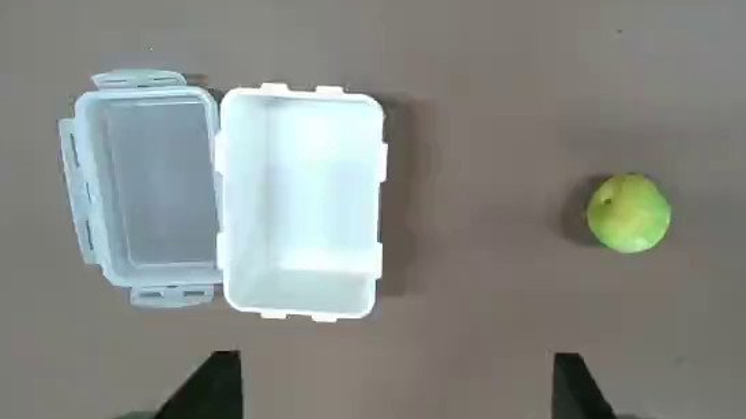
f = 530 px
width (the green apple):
8.3 cm
